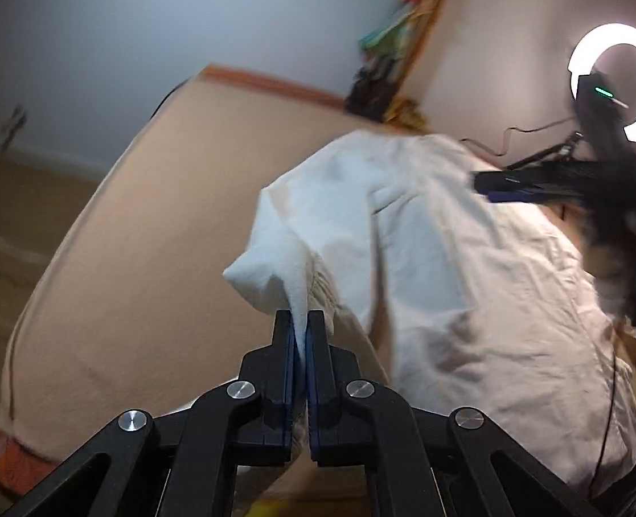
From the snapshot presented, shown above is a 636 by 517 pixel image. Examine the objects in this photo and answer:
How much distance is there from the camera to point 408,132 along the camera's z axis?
0.593 meters

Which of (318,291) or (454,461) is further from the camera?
(318,291)

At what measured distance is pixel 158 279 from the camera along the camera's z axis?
0.225m

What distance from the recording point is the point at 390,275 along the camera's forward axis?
293 mm

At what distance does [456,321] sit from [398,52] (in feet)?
1.451

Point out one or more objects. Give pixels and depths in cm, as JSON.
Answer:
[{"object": "white garment", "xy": [449, 262], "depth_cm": 29.6}]

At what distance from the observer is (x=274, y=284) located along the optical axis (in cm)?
13.3

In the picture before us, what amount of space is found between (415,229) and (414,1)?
369 mm

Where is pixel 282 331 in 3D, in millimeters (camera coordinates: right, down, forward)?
(-11, 23, 109)

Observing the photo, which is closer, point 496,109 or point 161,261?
point 161,261

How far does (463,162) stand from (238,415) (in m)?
0.540

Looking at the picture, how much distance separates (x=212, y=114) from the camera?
401 millimetres

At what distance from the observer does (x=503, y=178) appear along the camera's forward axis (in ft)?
0.808

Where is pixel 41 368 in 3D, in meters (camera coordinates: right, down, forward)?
(-0.158, 0.068, 0.150)

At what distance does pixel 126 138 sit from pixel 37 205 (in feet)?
0.887

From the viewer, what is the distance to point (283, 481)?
6.55 inches

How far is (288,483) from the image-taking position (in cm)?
16.7

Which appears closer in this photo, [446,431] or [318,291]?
[446,431]
